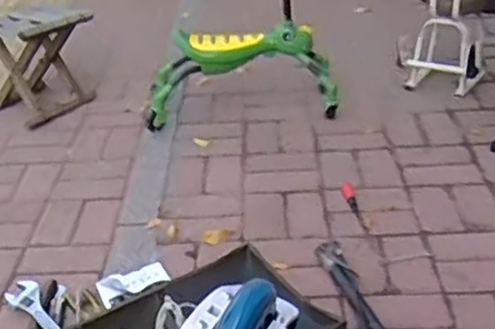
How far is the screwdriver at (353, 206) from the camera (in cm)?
161.7
